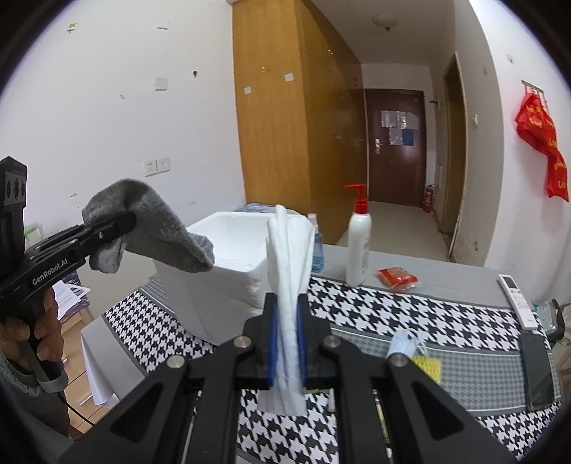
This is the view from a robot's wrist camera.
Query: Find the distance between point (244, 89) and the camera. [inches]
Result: 53.9 in.
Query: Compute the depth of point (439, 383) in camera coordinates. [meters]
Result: 0.193 m.
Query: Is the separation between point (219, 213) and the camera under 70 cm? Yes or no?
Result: Yes.
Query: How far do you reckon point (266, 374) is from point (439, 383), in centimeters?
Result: 28.9 cm.
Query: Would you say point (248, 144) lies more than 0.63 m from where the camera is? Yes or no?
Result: Yes.
